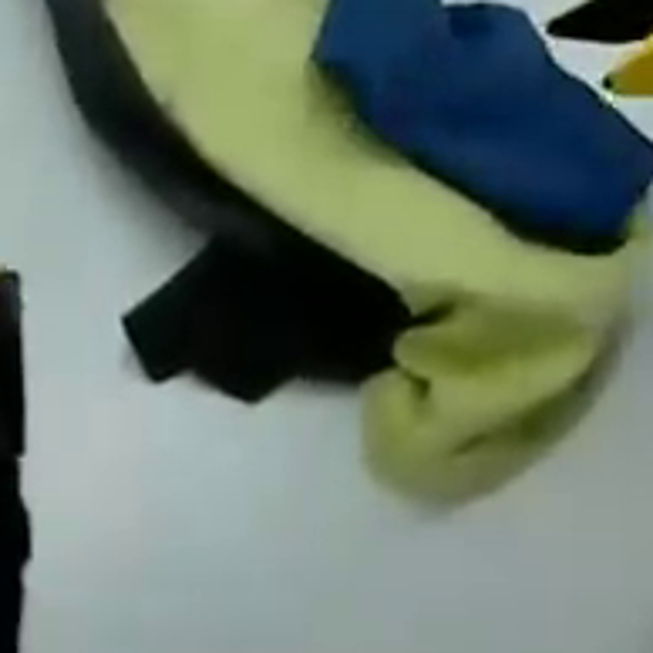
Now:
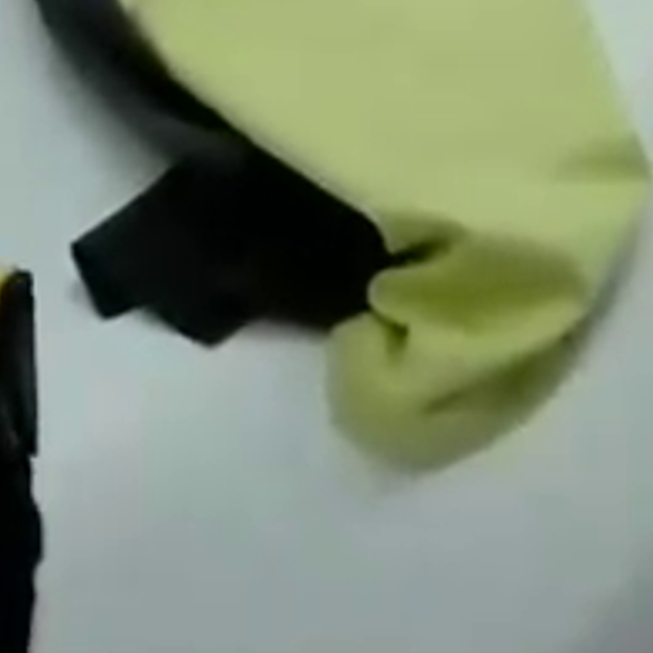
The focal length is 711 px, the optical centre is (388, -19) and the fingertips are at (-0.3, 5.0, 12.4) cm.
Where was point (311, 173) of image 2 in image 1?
[336, 246]
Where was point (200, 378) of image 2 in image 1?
[243, 433]
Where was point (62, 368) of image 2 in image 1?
[115, 428]
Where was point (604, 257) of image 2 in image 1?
[608, 308]
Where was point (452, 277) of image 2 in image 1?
[469, 334]
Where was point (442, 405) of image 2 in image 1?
[466, 448]
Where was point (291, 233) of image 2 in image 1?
[320, 301]
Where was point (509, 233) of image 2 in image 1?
[519, 294]
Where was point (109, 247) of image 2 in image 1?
[155, 318]
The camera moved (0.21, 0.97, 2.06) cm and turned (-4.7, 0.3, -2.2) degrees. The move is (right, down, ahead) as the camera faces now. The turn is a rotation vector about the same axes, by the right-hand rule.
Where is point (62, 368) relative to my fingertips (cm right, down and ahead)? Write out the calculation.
Same point in image 1: (115, 428)
Lens distortion: noticeable, but triangulation still works here
With the camera's turn undone = (115, 428) rotated by (4.7, -0.3, 2.2) degrees = (108, 341)
Disparity in x = 108 - 62 = 46 px
Pixels from centre = 108 - 388 = -280 px
Depth = (focal length × move right - pixels from centre × move ahead) / disparity = (711 × 0.21 - (-280) × 2.06) / 46 = (149.31 - (-576.8)) / 46 = 726.11 / 46 = 15.8 cm
Right of the camera ≈ -8.9 cm
Down from the camera ≈ 10.6 cm
Offset = (right, down, depth) - fingertips = (-8.9, 10.6, 15.8) - (-0.3, 5.0, 12.4) = (-8.6, 5.6, 3.4) cm
Between the fingers? no
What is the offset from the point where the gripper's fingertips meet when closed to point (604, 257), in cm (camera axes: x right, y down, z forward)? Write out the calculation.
Same point in image 1: (608, 308)
Lens distortion: too large to triangulate
Depth by eye ≈ 19.4 cm
Right of the camera ≈ 6.4 cm
Down from the camera ≈ 8.2 cm
Offset = (right, down, depth) - fingertips = (6.4, 8.2, 19.4) - (-0.3, 5.0, 12.4) = (6.7, 3.2, 7.0) cm
Between the fingers? no
